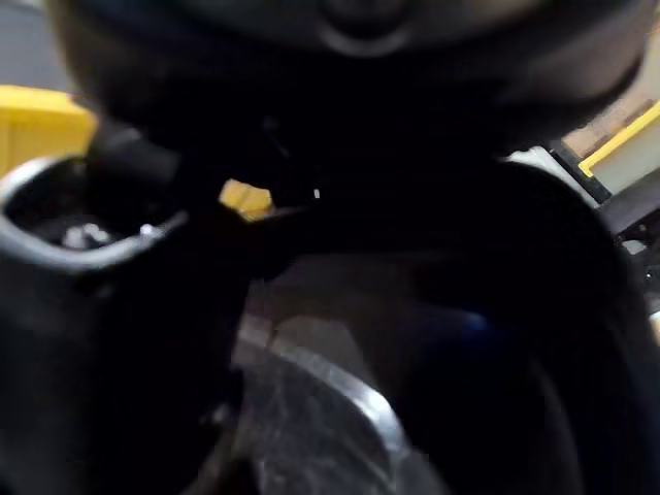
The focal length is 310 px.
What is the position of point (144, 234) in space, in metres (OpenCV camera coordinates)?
(-0.034, -0.003, 0.054)

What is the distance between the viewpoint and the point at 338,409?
10.3 cm

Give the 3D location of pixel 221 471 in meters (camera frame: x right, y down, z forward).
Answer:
(-0.038, 0.071, 0.101)

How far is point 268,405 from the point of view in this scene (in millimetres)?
101

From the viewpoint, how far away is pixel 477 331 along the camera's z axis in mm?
93

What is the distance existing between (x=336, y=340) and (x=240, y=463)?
55 mm

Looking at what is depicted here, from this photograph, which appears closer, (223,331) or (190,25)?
(190,25)

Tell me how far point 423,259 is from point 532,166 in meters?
0.035

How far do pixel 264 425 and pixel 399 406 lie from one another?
0.044 m

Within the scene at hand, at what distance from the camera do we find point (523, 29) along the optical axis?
0.041 meters

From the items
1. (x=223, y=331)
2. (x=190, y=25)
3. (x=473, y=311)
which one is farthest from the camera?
(x=473, y=311)

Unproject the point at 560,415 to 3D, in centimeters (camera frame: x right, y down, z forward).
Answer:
(5.6, 4.0, 7.8)

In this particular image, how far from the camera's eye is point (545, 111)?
0.192 ft

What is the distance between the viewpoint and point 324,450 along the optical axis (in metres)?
0.101

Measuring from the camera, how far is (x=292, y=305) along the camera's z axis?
9.0 centimetres

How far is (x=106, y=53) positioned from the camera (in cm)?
5.0

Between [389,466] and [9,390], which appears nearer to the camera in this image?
[9,390]

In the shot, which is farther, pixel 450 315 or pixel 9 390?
pixel 450 315

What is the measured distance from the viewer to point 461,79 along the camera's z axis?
5.2cm

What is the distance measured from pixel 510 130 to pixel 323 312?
69 mm

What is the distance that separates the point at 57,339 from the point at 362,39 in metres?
0.072

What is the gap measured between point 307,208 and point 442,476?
3.43 inches

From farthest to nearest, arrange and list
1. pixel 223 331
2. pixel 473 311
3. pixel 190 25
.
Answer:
pixel 473 311
pixel 223 331
pixel 190 25
